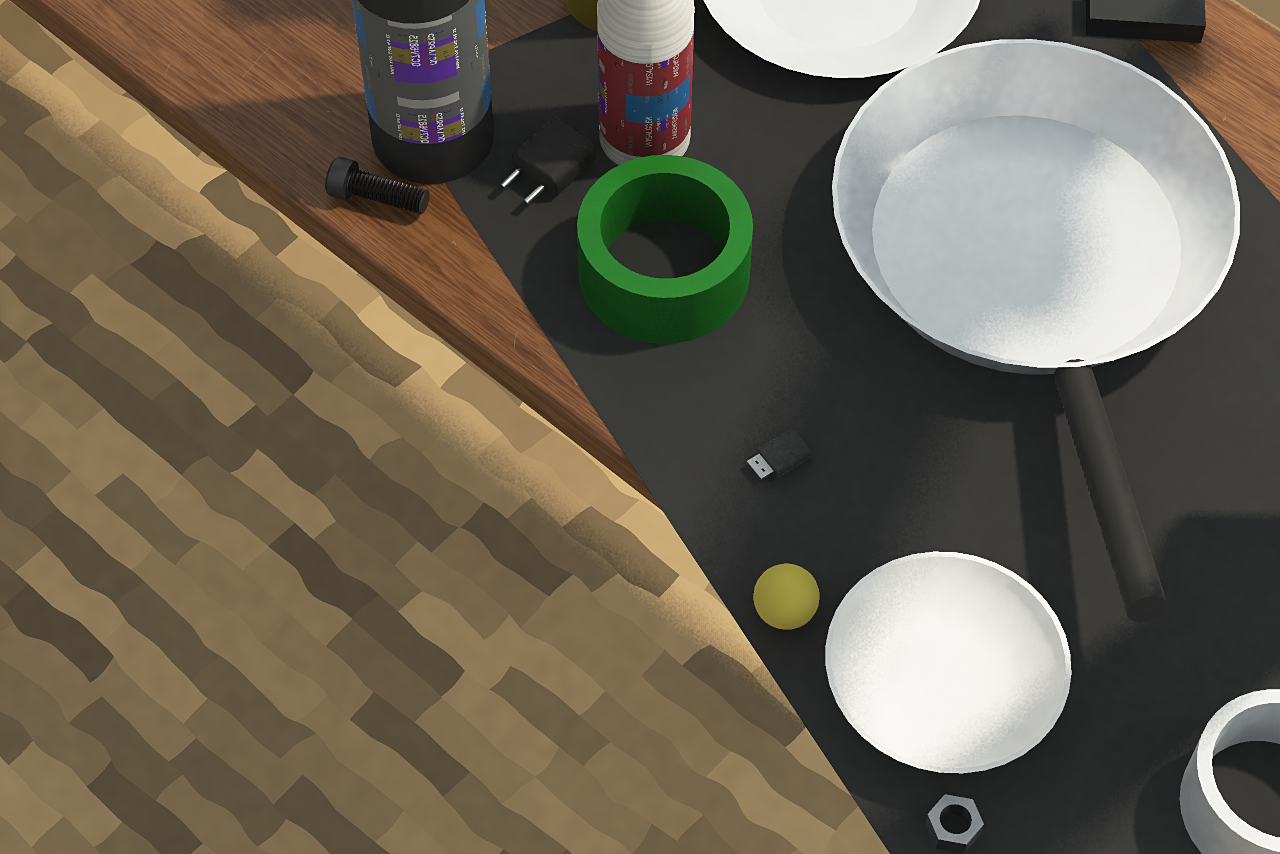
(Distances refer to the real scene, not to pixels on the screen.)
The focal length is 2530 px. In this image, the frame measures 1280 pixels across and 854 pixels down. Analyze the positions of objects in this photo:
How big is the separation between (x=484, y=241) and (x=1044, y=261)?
33.7 centimetres

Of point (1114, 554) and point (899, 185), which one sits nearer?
point (1114, 554)

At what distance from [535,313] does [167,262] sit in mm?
1059

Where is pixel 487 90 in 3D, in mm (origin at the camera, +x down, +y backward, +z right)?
(-202, -1517, -92)

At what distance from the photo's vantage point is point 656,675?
2.246 meters

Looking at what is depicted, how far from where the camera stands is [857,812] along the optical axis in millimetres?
2178

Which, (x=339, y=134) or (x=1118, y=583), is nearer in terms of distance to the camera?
(x=1118, y=583)

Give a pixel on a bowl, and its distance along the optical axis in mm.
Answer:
(948,662), 1377 mm

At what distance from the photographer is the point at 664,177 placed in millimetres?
1499

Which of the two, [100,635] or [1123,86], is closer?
[1123,86]

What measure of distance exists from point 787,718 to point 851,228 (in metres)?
0.820

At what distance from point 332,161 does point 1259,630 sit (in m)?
0.610

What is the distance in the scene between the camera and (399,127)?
150.7cm

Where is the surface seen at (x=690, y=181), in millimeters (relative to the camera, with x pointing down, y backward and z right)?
(-145, -1497, 30)

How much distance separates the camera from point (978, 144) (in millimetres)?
1562

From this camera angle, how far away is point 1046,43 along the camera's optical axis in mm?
1551

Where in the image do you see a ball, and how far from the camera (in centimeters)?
[786, 596], 136.4 centimeters

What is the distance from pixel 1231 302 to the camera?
4.941 ft

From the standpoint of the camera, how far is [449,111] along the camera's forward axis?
1.494m
